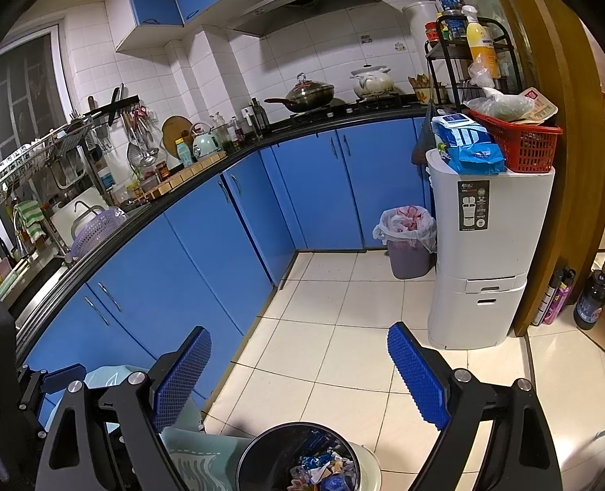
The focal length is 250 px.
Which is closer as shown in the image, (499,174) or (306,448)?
(499,174)

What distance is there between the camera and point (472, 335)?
0.68 m

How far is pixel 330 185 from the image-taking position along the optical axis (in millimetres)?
1244

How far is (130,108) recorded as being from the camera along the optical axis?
97.6cm

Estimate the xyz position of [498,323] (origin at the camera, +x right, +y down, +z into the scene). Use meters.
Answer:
(0.680, 0.257, 0.617)

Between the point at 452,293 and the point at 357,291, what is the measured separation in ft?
1.94

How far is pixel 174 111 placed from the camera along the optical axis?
128.5 centimetres

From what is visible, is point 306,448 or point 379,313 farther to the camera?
point 379,313

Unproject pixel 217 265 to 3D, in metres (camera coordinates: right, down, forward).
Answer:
(-0.352, 0.080, 0.977)

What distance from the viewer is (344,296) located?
119.5 cm

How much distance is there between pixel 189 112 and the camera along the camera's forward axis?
4.556 feet

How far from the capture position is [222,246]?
3.309 feet

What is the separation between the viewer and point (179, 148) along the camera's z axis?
1307 mm

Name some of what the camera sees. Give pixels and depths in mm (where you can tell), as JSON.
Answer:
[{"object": "red basket", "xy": [527, 148]}, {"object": "white appliance", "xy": [479, 248], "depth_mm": 506}]

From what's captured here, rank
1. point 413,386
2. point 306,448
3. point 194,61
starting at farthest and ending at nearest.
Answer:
point 194,61
point 306,448
point 413,386

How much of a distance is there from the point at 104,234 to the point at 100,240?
27 mm

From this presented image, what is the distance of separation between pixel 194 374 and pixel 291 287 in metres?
1.28

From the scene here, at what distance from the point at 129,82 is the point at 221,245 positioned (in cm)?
119.6
